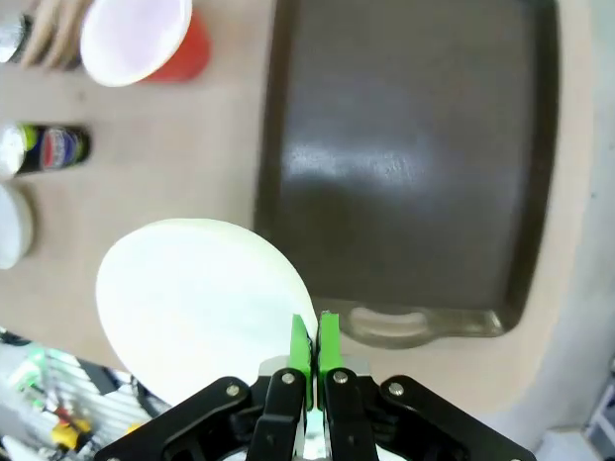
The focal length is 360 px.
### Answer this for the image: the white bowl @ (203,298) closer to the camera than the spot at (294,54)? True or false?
true

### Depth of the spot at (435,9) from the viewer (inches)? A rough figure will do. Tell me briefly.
The spot at (435,9) sits 11 inches from the camera.

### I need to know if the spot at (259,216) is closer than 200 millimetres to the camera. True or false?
false

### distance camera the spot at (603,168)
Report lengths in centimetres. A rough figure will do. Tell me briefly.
Relative to the camera, the spot at (603,168) sits at a depth of 110 centimetres.

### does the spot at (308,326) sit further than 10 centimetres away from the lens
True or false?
true

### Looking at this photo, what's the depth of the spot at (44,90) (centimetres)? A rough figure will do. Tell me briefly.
From where the picture was taken, the spot at (44,90) is about 34 centimetres away.

